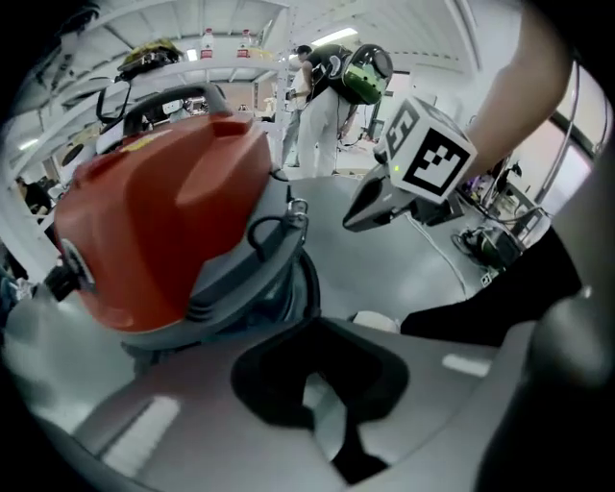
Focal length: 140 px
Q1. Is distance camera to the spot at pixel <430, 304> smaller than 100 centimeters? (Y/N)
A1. Y

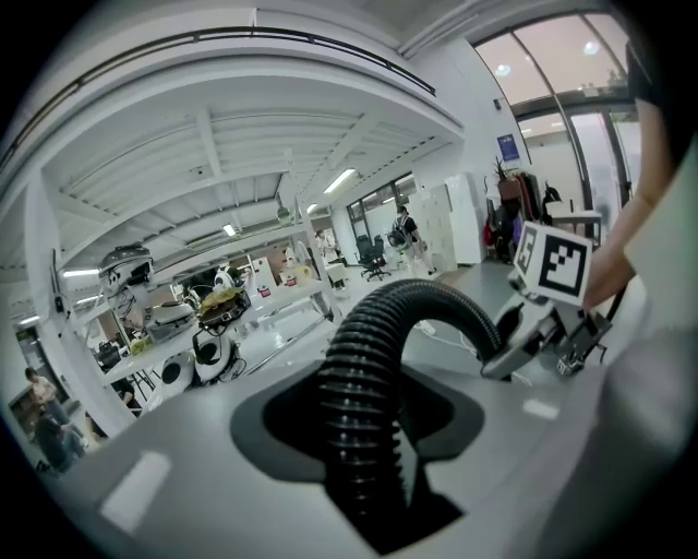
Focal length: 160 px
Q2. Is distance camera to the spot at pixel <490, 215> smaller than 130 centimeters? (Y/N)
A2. N

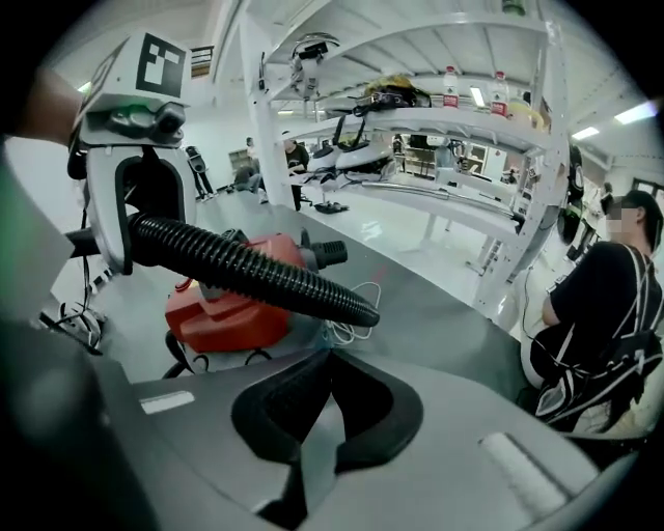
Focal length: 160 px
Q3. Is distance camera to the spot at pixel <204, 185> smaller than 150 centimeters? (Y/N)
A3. N

